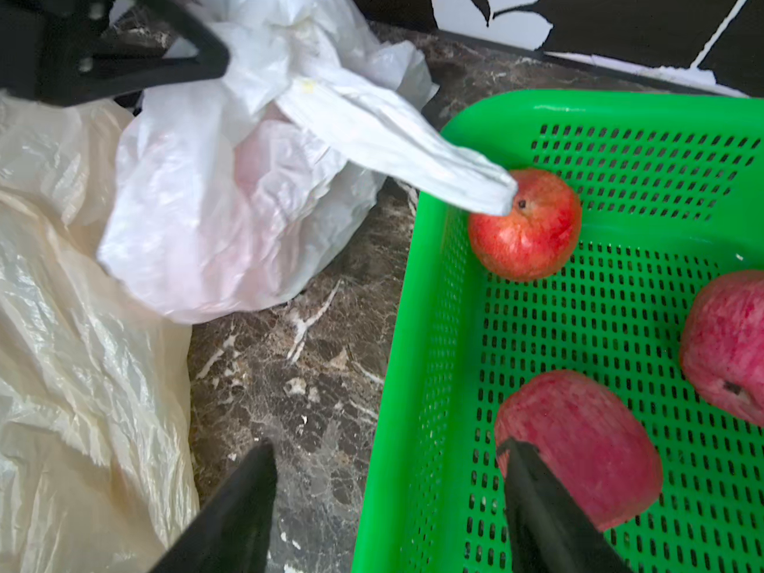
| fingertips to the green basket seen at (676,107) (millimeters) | 257 |
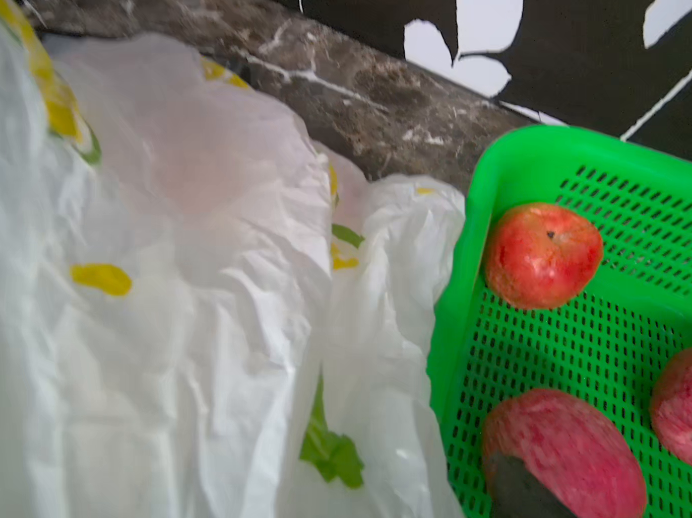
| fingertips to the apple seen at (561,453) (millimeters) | 129 |
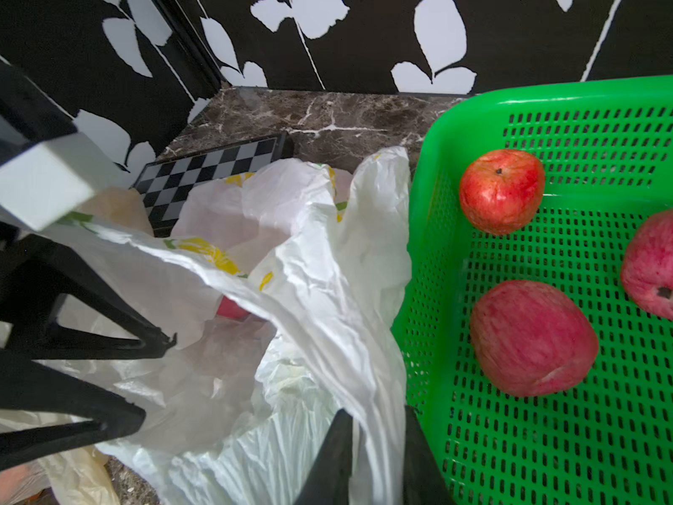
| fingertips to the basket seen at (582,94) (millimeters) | 287 |
